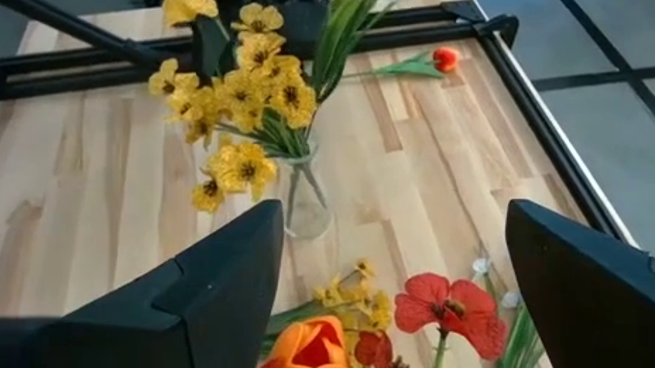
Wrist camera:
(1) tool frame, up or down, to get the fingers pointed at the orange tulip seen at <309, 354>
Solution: Down.
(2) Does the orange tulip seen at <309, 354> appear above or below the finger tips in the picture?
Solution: Below.
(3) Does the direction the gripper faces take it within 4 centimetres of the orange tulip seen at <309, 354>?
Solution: No.
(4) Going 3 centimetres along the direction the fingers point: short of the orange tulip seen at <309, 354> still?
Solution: No.
